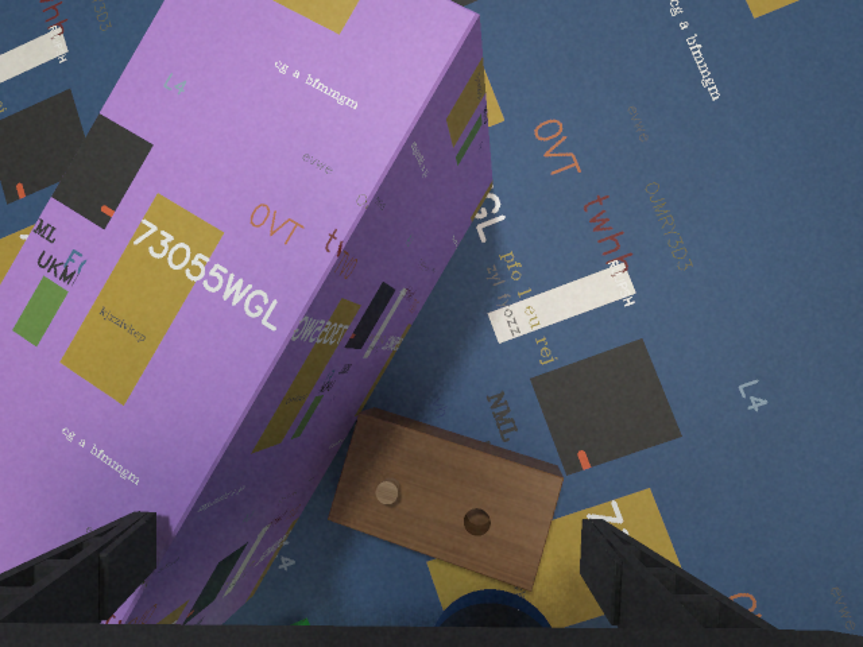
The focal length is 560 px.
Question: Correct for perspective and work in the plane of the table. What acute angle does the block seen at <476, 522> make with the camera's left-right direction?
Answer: 17 degrees

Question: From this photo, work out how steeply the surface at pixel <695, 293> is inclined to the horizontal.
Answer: 0 degrees

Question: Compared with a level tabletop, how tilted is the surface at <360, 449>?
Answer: 0 degrees

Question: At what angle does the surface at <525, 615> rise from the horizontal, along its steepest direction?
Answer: 89 degrees

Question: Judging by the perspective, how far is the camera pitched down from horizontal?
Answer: 81 degrees

